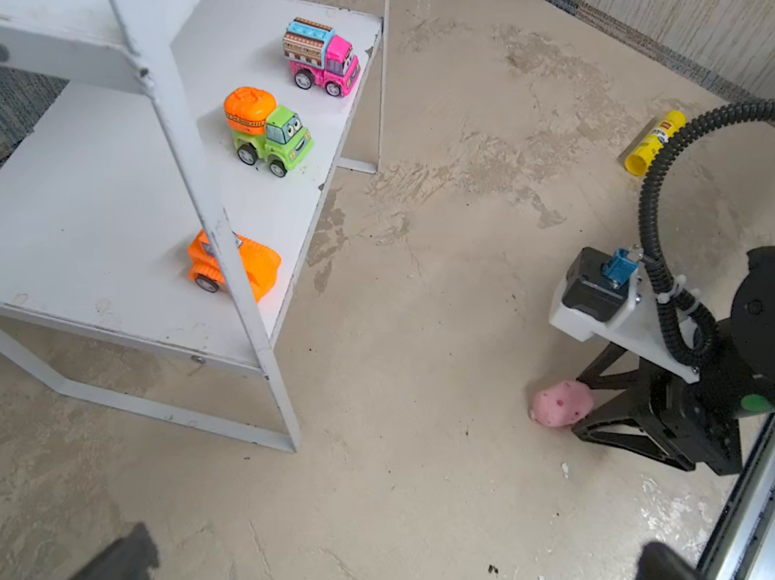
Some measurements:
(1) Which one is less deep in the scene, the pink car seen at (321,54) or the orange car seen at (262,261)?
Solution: the orange car
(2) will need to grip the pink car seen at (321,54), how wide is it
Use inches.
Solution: 2.0 in
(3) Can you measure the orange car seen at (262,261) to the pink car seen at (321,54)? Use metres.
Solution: 0.149 m
